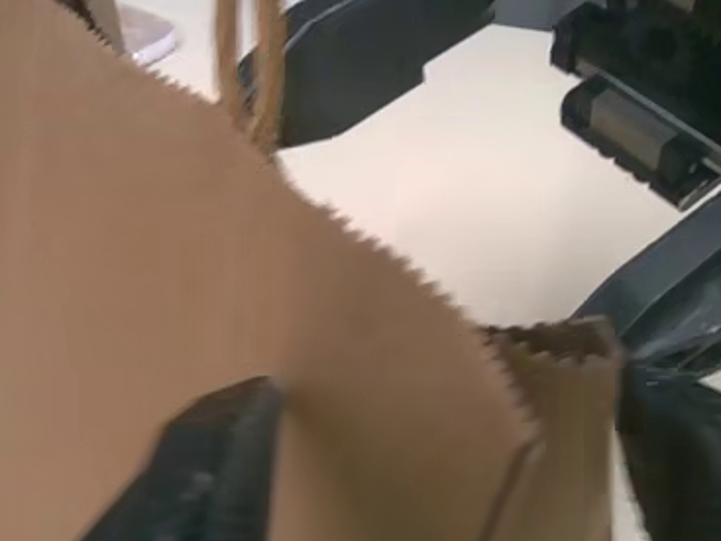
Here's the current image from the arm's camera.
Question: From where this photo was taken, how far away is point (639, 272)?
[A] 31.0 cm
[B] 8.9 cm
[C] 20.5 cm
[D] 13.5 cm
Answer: D

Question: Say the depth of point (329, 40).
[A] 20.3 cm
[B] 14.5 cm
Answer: B

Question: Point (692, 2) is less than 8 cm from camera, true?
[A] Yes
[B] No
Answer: B

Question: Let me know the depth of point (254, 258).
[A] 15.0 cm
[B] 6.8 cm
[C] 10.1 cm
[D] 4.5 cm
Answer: C

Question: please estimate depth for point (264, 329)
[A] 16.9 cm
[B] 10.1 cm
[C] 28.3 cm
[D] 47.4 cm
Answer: B

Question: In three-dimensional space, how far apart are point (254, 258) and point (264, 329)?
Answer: 0.9 cm

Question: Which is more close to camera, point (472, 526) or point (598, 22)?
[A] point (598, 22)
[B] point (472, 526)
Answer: B

